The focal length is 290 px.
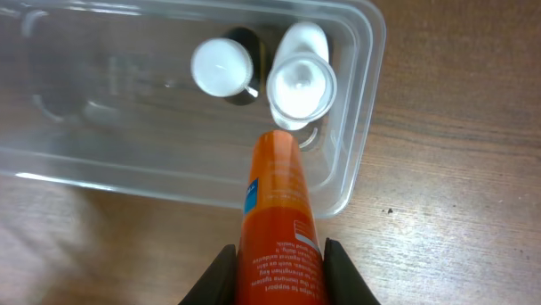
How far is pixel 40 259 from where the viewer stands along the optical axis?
1.177 ft

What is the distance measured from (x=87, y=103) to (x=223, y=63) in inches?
8.28

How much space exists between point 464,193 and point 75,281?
468 millimetres

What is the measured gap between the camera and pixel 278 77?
0.15 meters

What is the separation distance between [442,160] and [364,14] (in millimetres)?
186

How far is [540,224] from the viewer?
0.29 metres

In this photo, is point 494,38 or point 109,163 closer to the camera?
point 494,38

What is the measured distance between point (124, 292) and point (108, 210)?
4.72 inches

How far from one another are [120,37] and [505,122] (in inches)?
14.15

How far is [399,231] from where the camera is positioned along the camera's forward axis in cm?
30.2

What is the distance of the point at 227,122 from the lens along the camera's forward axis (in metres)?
0.28

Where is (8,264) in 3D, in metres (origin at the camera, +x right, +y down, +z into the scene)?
(-0.339, 0.144, 0.365)

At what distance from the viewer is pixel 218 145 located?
0.950 ft

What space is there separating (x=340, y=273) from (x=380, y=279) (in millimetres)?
296

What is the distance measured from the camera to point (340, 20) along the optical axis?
0.16m

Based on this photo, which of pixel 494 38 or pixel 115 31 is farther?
pixel 115 31

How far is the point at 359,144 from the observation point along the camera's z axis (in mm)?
184

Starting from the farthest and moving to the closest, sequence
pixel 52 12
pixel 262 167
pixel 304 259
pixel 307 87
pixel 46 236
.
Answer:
pixel 46 236 → pixel 52 12 → pixel 307 87 → pixel 262 167 → pixel 304 259

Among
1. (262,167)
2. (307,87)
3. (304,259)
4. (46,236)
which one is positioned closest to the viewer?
(304,259)

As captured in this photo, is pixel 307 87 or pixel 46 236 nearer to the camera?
pixel 307 87

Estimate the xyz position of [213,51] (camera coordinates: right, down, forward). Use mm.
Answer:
(-29, -52, 149)

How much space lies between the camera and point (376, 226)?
30.3cm

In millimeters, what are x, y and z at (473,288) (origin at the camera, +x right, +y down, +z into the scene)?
(225, 150, 317)
